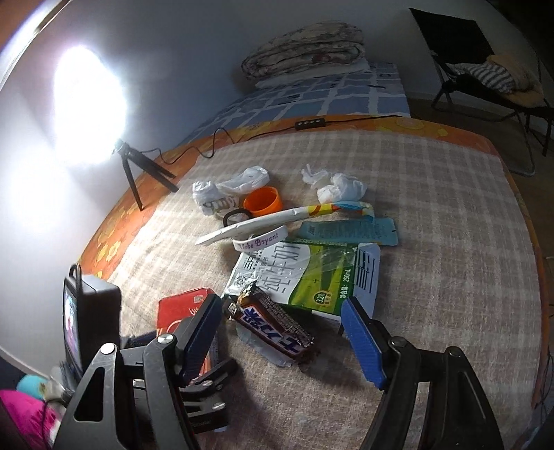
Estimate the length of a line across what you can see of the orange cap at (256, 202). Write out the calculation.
True size ≈ 4.8 cm
Opposite edges: (243, 206), (279, 196)
Apparent size = sqrt((279 - 243)^2 + (206 - 196)^2) = 37 px
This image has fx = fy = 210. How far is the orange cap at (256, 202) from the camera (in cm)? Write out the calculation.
Distance from the camera = focal length * true size / apparent size = 210 * 4.8 / 37 = 27.2 cm
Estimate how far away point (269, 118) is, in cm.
61.9
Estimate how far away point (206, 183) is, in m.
0.262
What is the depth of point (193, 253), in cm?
28.2
